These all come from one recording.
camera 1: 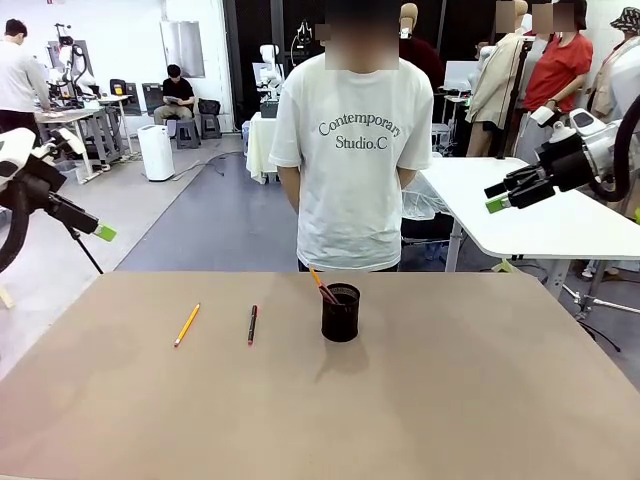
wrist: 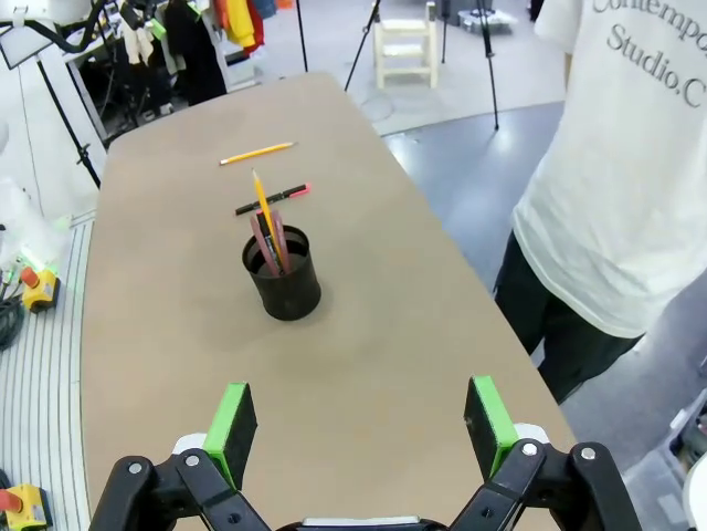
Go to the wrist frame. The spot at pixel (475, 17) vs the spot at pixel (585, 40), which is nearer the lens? the spot at pixel (585, 40)
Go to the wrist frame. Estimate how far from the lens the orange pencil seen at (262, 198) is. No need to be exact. approximately 46 cm
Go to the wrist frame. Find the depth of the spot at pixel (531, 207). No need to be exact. approximately 63 cm
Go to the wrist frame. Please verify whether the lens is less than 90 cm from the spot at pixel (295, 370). yes
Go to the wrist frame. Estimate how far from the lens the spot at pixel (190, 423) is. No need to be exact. approximately 45 cm
